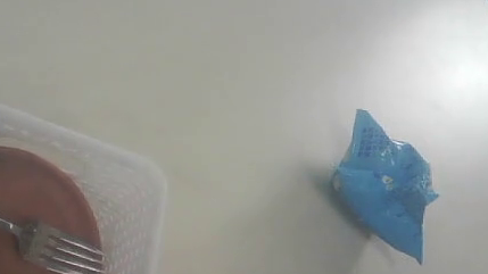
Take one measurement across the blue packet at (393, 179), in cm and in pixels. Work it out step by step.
True size: about 8.5 cm
Opposite edges: (362, 221), (416, 151)
Size in pixels = sqrt((416 - 362)^2 + (221 - 151)^2) = 88 px
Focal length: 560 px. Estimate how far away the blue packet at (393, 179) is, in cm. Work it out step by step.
Depth = focal length * true size / size in pixels = 560 * 8.5 / 88 = 54.1 cm
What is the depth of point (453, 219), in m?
0.628
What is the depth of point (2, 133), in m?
0.323
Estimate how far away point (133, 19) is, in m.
0.496
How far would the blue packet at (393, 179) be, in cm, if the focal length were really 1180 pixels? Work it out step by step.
Depth = focal length * true size / size in pixels = 1180 * 8.5 / 88 = 114.0 cm
